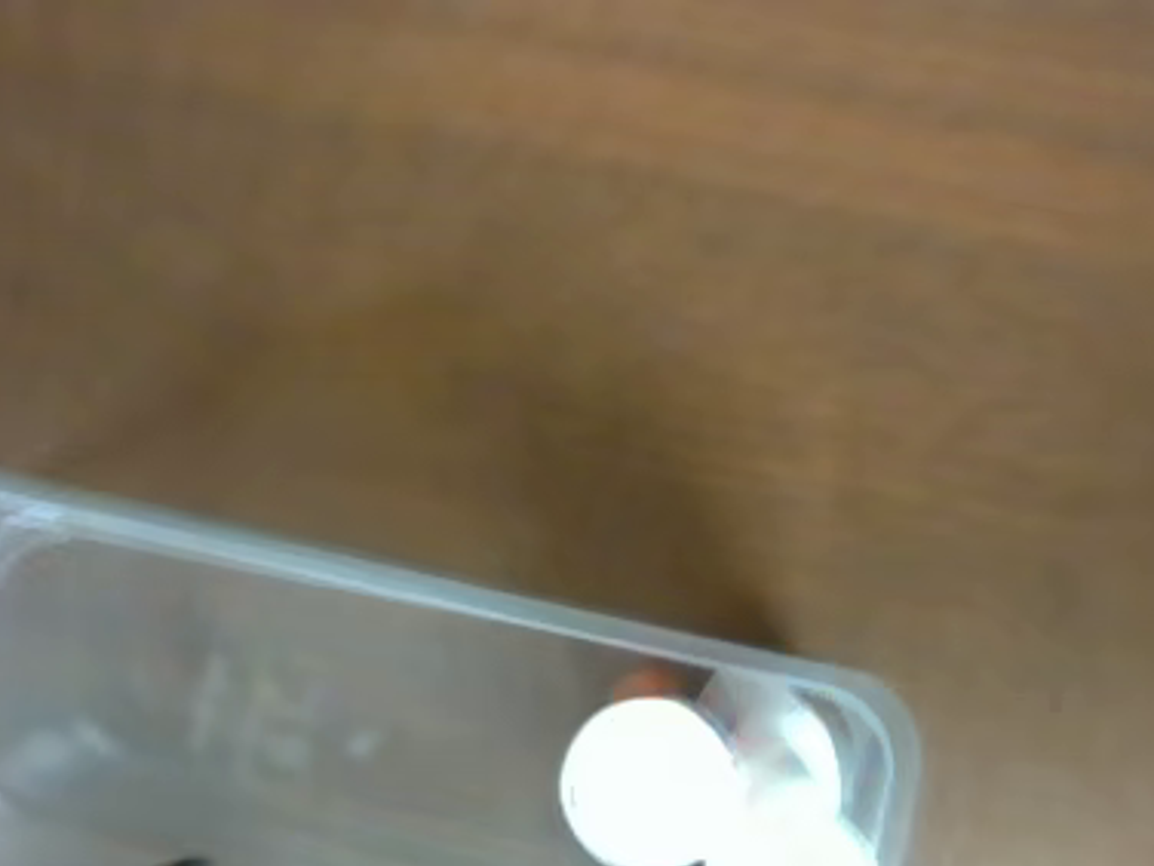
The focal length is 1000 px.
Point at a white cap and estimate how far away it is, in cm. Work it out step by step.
Pixel: (649, 781)
Edges: (563, 786), (741, 786)
Apparent span = 741 − 563 = 178 px
Actual span ≈ 3.6 cm
Distance = focal length × actual span ÷ apparent span = 1000 × 3.6 ÷ 178 = 20.2 cm
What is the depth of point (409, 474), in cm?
34.3
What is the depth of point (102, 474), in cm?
34.4
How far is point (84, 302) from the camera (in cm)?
34.4
